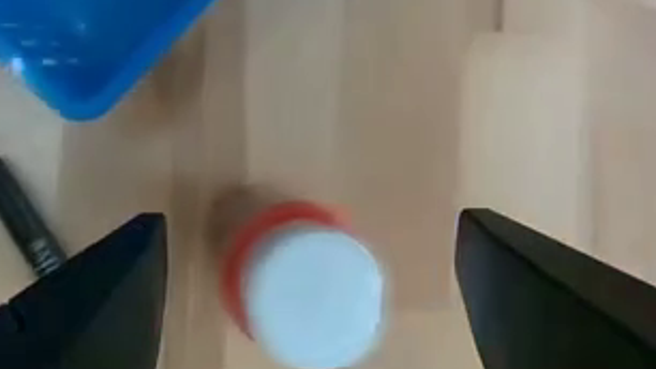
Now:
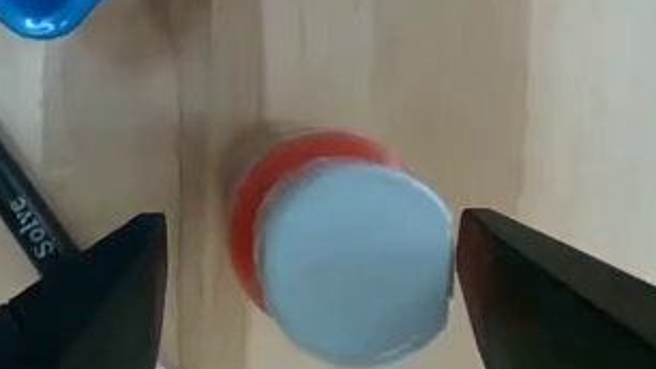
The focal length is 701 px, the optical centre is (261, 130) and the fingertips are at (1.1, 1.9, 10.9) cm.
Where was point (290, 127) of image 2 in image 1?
[265, 194]
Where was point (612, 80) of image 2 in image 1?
[526, 162]
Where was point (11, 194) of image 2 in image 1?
[32, 236]
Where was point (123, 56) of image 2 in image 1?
[129, 128]
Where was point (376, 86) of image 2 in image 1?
[336, 163]
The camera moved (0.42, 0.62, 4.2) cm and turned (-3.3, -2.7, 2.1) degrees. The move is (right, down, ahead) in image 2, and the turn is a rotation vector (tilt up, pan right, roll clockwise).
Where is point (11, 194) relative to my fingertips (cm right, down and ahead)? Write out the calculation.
Same point in image 1: (32, 236)
Lens distortion: small
Without the rotation = (32, 236) rotated by (3.3, 2.7, -2.1) degrees = (73, 201)
Shift in x = 73 - 11 = 62 px
Pixels from centre = 73 - 261 = -188 px
Depth = (focal length * move right - pixels from centre * move ahead) / shift = (701 * 0.42 - (-188) * 4.2) / 62 = (294.42 - (-789.6)) / 62 = 1084.02 / 62 = 17.5 cm
Right of the camera = (x - centre x) * depth / focal length = (11 - 261) * 17.5 / 701 = -6.2 cm
Down from the camera = (y - centre y) * depth / focal length = (194 - 130) * 17.5 / 701 = 1.6 cm
From the fingertips = (right, down, depth) - fingertips = (-6.2, 1.6, 17.5) - (1.1, 1.9, 10.9) = (-7.3, -0.3, 6.6) cm
If I closed now, would that point be between the fingertips? no
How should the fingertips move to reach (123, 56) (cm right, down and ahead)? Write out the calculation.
Same point in image 1: (129, 128)
Lens distortion: small
Without the rotation = (129, 128) rotated by (3.3, 2.7, -2.1) degrees = (162, 92)
Shift in x = 162 - 123 = 39 px
Pixels from centre = 162 - 261 = -99 px
Depth = (focal length * move right - pixels from centre * move ahead) / shift = (701 * 0.42 - (-99) * 4.2) / 39 = (294.42 - (-415.8)) / 39 = 710.22 / 39 = 18.2 cm
Right of the camera = (x - centre x) * depth / focal length = (123 - 261) * 18.2 / 701 = -3.6 cm
Down from the camera = (y - centre y) * depth / focal length = (56 - 130) * 18.2 / 701 = -1.9 cm
From the fingertips = (right, down, depth) - fingertips = (-3.6, -1.9, 18.2) - (1.1, 1.9, 10.9) = (-4.7, -3.8, 7.3) cm
If I closed now, would that point be between the fingertips? no
